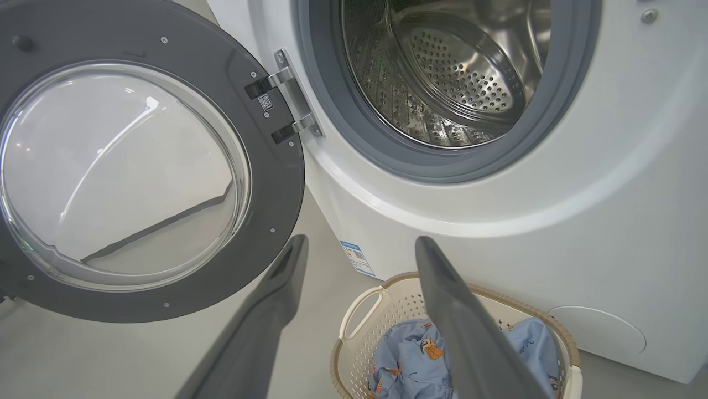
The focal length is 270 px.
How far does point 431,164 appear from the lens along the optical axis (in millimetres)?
378

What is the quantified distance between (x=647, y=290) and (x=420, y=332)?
31.2cm

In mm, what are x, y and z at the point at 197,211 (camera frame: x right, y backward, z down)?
(-235, -413, -13)

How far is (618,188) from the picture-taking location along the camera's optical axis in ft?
0.76

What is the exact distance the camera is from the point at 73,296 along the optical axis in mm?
370

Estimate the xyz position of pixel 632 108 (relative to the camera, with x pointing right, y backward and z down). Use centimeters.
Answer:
(22.4, -20.5, -8.9)

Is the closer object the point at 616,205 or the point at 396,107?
the point at 616,205

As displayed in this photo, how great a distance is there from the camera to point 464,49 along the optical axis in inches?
22.28

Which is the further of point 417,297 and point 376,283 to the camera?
point 376,283

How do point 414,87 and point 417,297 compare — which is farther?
point 414,87

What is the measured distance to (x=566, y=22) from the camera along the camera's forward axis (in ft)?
0.65

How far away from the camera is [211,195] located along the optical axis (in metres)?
0.41

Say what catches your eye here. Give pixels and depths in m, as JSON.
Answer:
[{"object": "steel drum", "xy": [459, 72], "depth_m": 0.600}]

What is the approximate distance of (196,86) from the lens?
1.166 feet

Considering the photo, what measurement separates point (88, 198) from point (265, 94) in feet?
0.90

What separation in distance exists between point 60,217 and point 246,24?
36.5 cm

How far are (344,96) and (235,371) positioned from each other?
1.429 ft

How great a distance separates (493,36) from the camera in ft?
1.70
